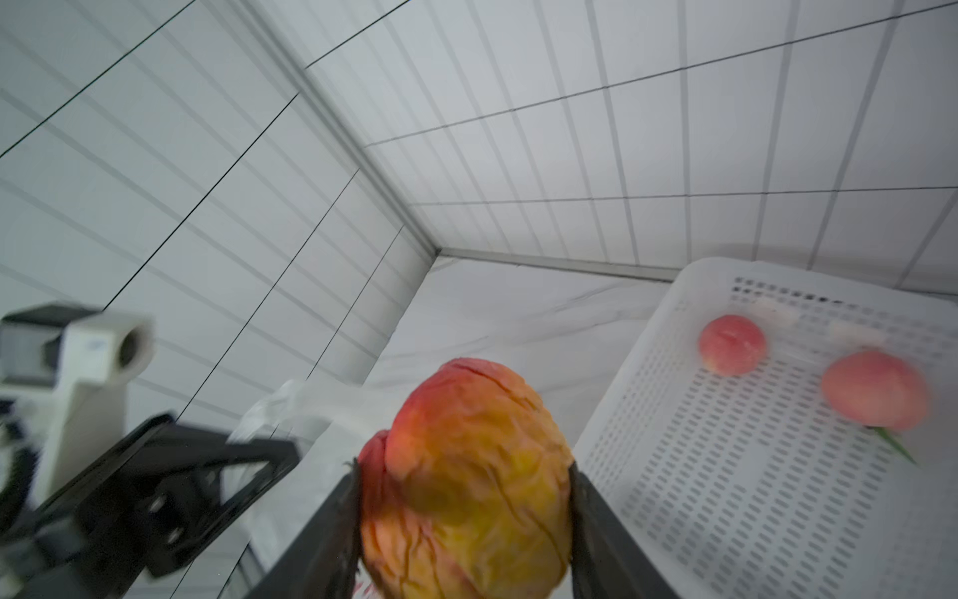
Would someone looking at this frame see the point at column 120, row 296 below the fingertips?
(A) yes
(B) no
(B) no
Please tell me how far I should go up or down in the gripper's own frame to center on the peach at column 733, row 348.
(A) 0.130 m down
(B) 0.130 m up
(A) 0.130 m down
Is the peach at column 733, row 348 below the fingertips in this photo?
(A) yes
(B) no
(B) no
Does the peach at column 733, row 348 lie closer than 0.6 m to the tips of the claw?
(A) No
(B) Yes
(B) Yes
